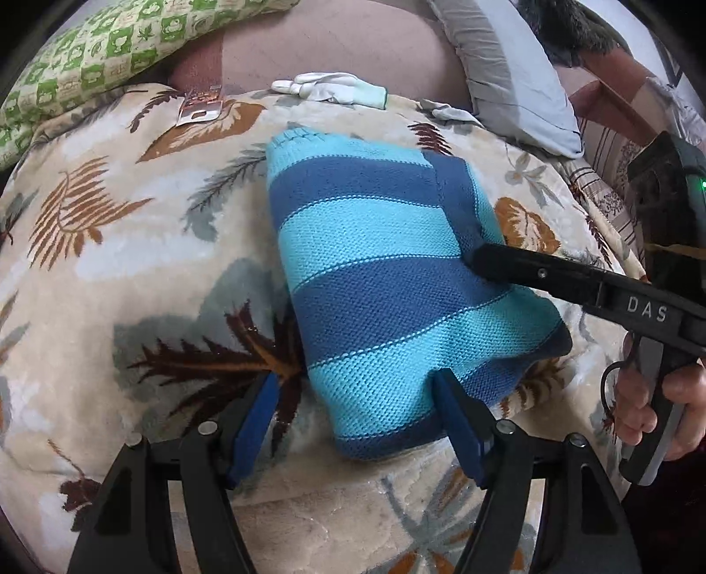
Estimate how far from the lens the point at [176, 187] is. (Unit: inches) Its depth is about 7.0 inches.
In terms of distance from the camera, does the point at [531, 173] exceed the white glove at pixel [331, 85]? Yes.
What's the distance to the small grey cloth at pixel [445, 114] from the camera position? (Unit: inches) The small grey cloth at pixel [445, 114] sits about 13.7 inches away.
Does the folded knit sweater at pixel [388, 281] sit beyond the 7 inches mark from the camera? No.
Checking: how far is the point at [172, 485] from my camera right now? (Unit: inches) About 3.3 inches.
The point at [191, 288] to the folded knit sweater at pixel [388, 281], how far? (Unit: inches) Best guess: 4.6 inches.
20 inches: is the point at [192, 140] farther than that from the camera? No.
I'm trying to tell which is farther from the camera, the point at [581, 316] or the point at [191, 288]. Looks like the point at [581, 316].
